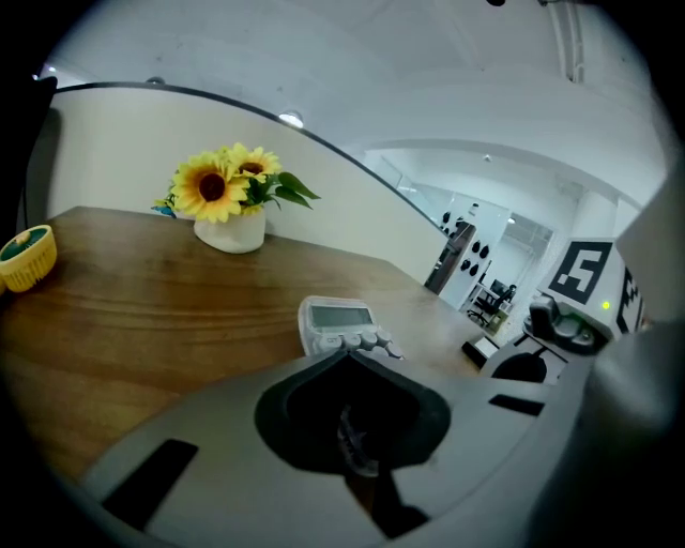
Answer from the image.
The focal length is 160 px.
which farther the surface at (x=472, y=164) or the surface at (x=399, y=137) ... the surface at (x=472, y=164)
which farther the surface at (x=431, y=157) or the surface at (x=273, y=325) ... the surface at (x=431, y=157)
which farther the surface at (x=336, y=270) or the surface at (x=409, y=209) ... the surface at (x=409, y=209)
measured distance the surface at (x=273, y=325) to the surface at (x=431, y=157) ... 4.53 m
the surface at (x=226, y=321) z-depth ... 0.13 m
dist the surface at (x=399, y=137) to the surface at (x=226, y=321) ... 2.95 m
